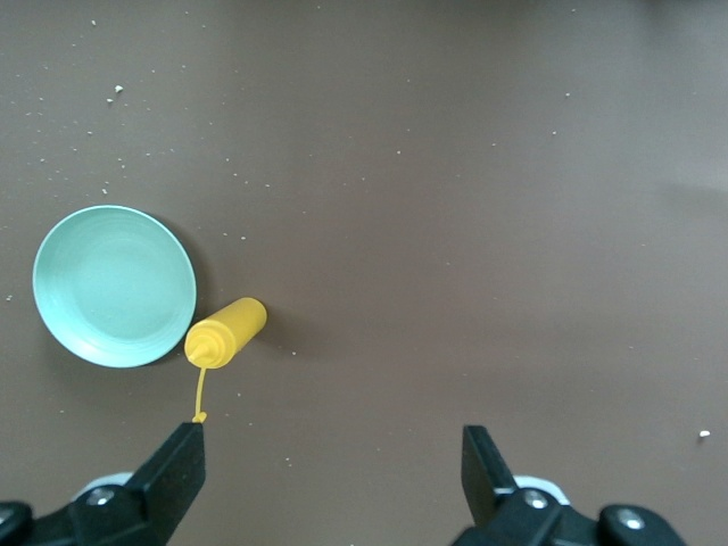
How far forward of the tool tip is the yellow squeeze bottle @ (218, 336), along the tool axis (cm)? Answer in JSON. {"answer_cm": 24.2}
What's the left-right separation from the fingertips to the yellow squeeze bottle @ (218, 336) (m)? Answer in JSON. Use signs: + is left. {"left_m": 0.123}
